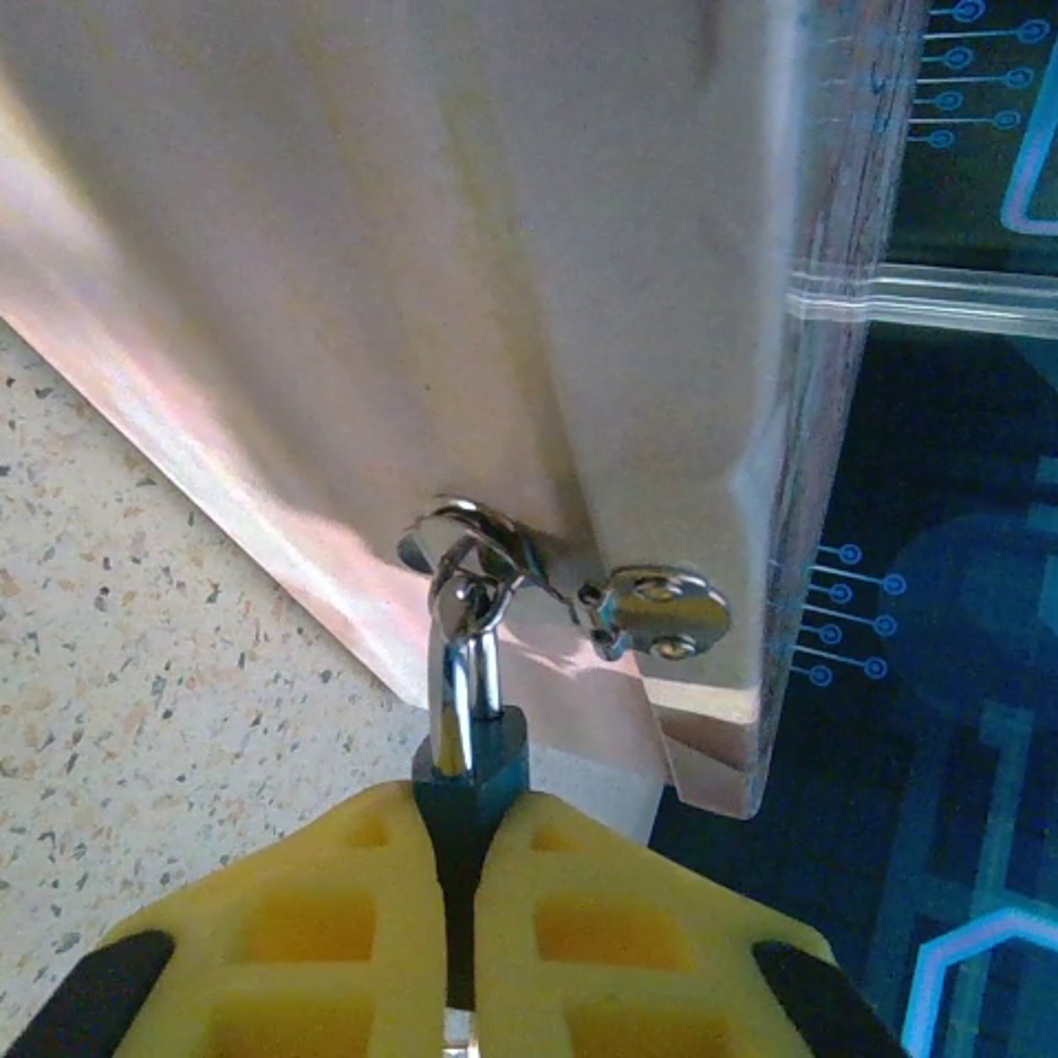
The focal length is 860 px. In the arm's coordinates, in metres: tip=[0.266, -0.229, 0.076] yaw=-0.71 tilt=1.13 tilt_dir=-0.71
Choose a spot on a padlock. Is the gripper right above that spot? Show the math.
Padlock: at (474, 770)
Where the gripper would land: (41, 680)
Offset right in the picture ≈ -0.003 m
Offset up in the picture ≈ 0.014 m (measured in the arm's xy plane; from this camera angle, the point appears below the landing spot)
Picture right, in the arm's axes = (cos(yaw), sin(yaw)) = (cos(-0.71), sin(-0.71)) = (0.758, -0.652)
Picture up, in the arm's axes = (-sin(yaw), cos(yaw)) = (0.652, 0.758)
Move = offset right × picture right + offset up × picture up = -0.003 × (0.758, -0.652) + 0.014 × (0.652, 0.758) = (0.007, 0.013) m
Target = tip + move = (0.266, -0.229) + (0.007, 0.013) = (0.273, -0.216) m
Distance to move = √(0.007² + 0.013²) = 0.015 m
Lined up (within 0.02 m)? 0.015 < 0.02, so yes
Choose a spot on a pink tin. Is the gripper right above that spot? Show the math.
Pink tin: at (406, 265)
Where the gripper would land: (41, 680)
Offset right in the picture ≈ -0.004 m
Offset up in the picture ≈ 0.061 m
Picture right, in the arm's axes = (cos(yaw), sin(yaw)) = (cos(-0.71), sin(-0.71)) = (0.758, -0.652)
Picture up, in the arm's axes = (-sin(yaw), cos(yaw)) = (0.652, 0.758)
Move = offset right × picture right + offset up × picture up = -0.004 × (0.758, -0.652) + 0.061 × (0.652, 0.758) = (0.037, 0.049) m
Target = tip + move = (0.266, -0.229) + (0.037, 0.049) = (0.303, -0.180) m
Distance to move = √(0.037² + 0.049²) = 0.061 m
Lined up (within 0.02 m)? 0.061 ≥ 0.02, so no
